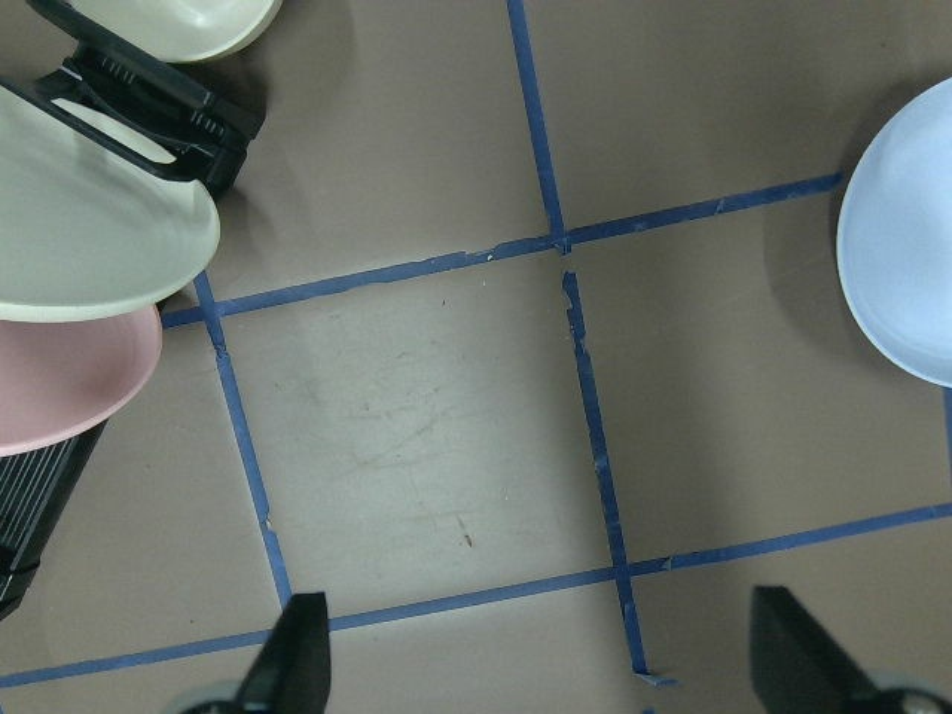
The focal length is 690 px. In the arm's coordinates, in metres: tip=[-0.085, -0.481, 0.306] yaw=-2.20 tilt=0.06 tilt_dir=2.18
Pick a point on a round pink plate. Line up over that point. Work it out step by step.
Round pink plate: at (67, 372)
Going straight down, the gripper lands at: (507, 368)
Offset right in the picture: about -0.247 m
Offset up in the picture: about 0.016 m
Picture right, in the arm's axes = (cos(yaw), sin(yaw)) = (cos(-2.20), sin(-2.20)) = (-0.589, -0.808)
Picture up, in the arm's axes = (-sin(yaw), cos(yaw)) = (0.808, -0.589)
Move = offset right * picture right + offset up * picture up = -0.247 * (-0.589, -0.808) + 0.016 * (0.808, -0.589) = (0.158, 0.190) m
Goal = tip + move = (-0.085, -0.481) + (0.158, 0.190) = (0.073, -0.291) m
Distance to move = sqrt(0.158^2 + 0.190^2) = 0.247 m
Lined up before the move (within 0.02 m)? 0.247 >= 0.02, so no
